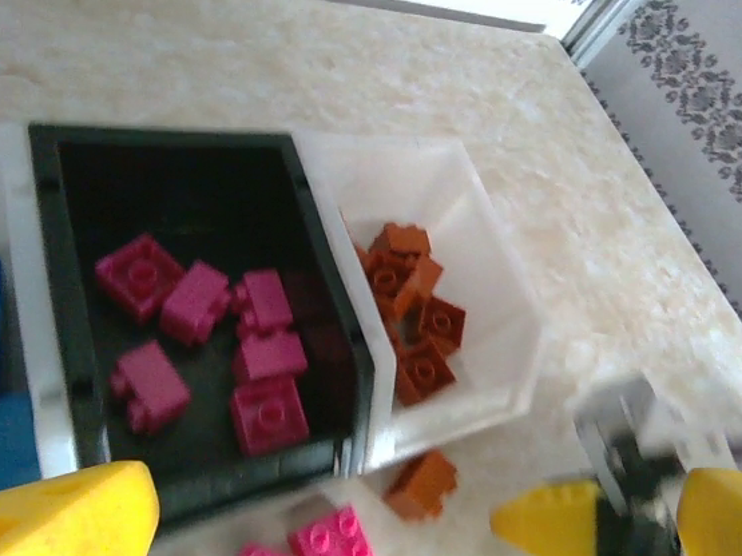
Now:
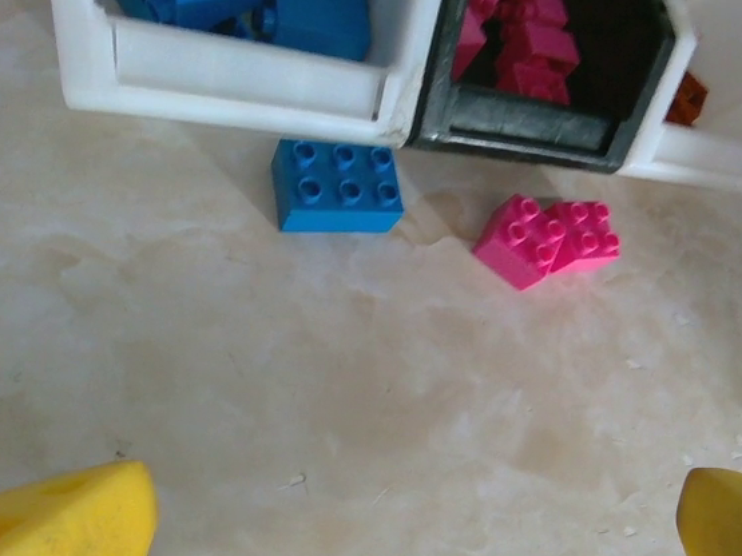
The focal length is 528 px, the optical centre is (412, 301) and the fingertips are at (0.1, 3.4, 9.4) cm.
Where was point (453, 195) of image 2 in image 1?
[189, 551]
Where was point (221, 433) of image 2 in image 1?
out of view
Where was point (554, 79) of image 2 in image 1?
[284, 387]
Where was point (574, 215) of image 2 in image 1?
[313, 545]
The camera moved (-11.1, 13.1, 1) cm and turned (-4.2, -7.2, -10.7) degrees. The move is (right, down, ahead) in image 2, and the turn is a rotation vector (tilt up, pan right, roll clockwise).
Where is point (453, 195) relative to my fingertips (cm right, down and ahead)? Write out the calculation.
In image 1: (189, 551)
Lens distortion: small
Without the rotation = (189, 551) rotated by (4.2, 7.2, 10.7) degrees = (233, 459)
Parallax in y = 459 - 195 = 264 px
Pixels from centre = 459 - 301 = 158 px
Depth = (focal length * move down - pixels from centre * move ahead) / parallax = (528 * 13.1 - 158 * 1) / 264 = (6916.8 - 158) / 264 = 6758.8 / 264 = 25.6 cm
Right of the camera = (x - centre x) * depth / focal length = (453 - 412) * 25.6 / 528 = 2.0 cm
Down from the camera = (y - centre y) * depth / focal length = (195 - 301) * 25.6 / 528 = -5.1 cm
From the fingertips = (right, down, depth) - fingertips = (2.0, -5.1, 25.6) - (0.1, 3.4, 9.4) = (1.9, -8.5, 16.2) cm
Would the fingertips close on that exact spot? no
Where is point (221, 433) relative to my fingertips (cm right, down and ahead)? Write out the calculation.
In image 1: out of view, so can't triangulate
Depth ~ 17.9 cm
Right of the camera = (x - centre x) * depth / focal length = (221 - 412) * 17.9 / 528 = -6.5 cm
Down from the camera = (y - centre y) * depth / focal length = (433 - 301) * 17.9 / 528 = 4.5 cm
From the fingertips = (right, down, depth) - fingertips = (-6.5, 4.5, 17.9) - (0.1, 3.4, 9.4) = (-6.6, 1.1, 8.5) cm
Would the fingertips close on that exact spot? no
